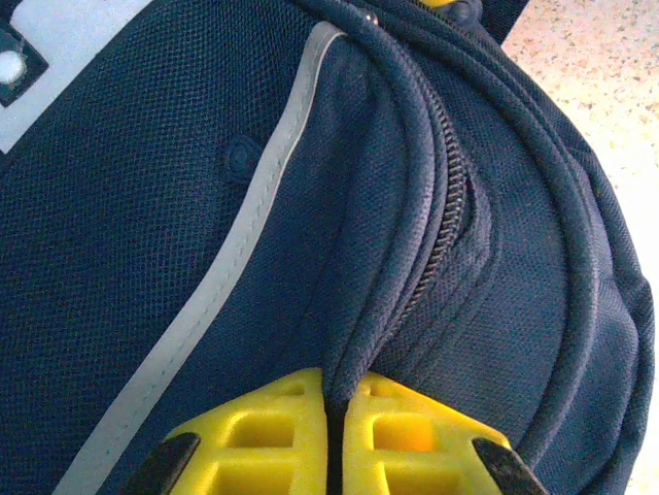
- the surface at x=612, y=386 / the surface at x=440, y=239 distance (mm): 73
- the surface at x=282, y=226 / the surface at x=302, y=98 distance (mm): 34
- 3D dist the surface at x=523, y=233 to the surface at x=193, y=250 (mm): 87
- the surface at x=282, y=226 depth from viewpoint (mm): 103
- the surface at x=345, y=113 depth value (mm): 99
